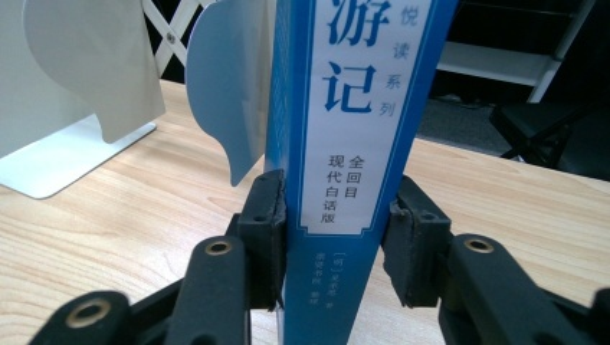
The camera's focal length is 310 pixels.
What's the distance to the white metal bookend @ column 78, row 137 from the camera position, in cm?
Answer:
32.7 cm
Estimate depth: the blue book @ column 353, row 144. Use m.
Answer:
0.069 m
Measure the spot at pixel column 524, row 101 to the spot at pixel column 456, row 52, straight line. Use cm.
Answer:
47.1 cm
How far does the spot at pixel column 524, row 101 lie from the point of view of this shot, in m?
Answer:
1.718 m
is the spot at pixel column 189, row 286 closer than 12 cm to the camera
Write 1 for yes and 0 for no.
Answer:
1
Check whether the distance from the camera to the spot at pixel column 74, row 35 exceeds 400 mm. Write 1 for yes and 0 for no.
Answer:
0
